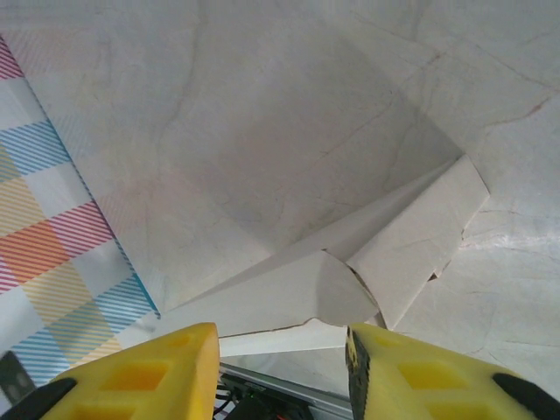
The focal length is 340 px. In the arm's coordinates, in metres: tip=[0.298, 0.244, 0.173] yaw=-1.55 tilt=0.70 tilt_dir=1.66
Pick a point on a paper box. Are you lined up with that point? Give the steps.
Paper box: at (297, 293)
Where the gripper would land if lowered vertically: (411, 213)
Error right in the picture ≈ -0.021 m
Error up in the picture ≈ -0.022 m
Picture right, in the arm's axes = (cos(yaw), sin(yaw)) = (cos(-1.55), sin(-1.55)) = (0.021, -1.000)
Picture up, in the arm's axes = (-sin(yaw), cos(yaw)) = (1.000, 0.021)
Move = error right × picture right + error up × picture up = -0.021 × (0.021, -1.000) + (-0.022) × (1.000, 0.021) = (-0.022, 0.021) m
New position = tip + move = (0.298, 0.244) + (-0.022, 0.021) = (0.276, 0.265) m
Length of the move = √((-0.022)² + 0.021²) = 0.030 m
Lined up (within 0.02 m)? 0.030 ≥ 0.02, so no
